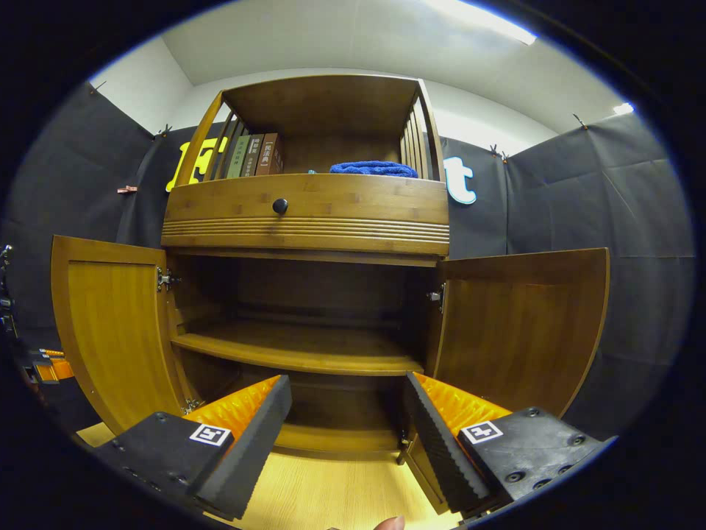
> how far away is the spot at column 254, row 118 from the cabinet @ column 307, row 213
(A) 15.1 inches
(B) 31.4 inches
A
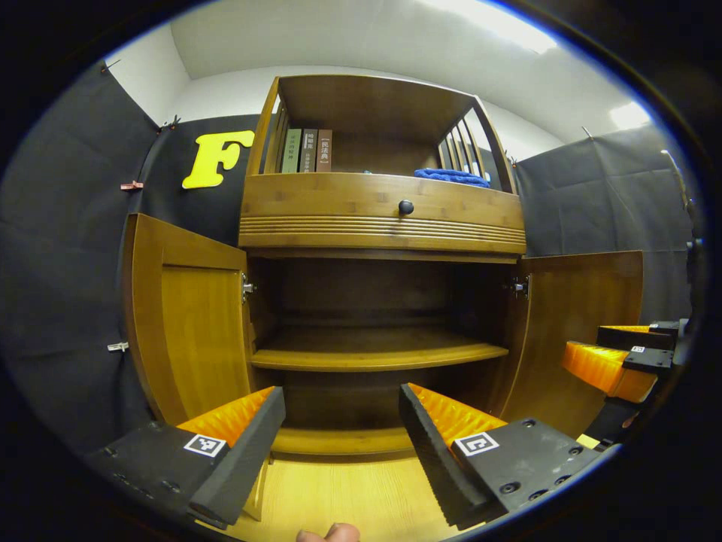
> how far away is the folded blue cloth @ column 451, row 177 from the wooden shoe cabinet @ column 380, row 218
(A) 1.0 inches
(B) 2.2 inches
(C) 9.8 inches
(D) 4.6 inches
C
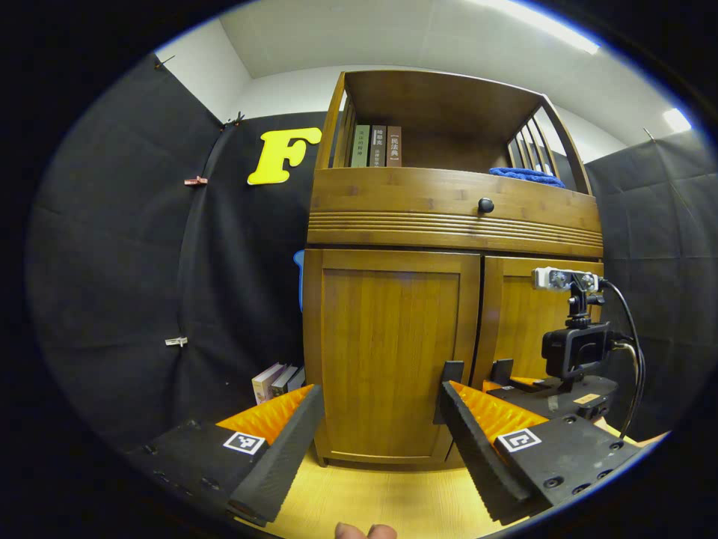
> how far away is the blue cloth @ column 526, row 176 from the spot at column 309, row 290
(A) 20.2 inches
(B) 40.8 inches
A
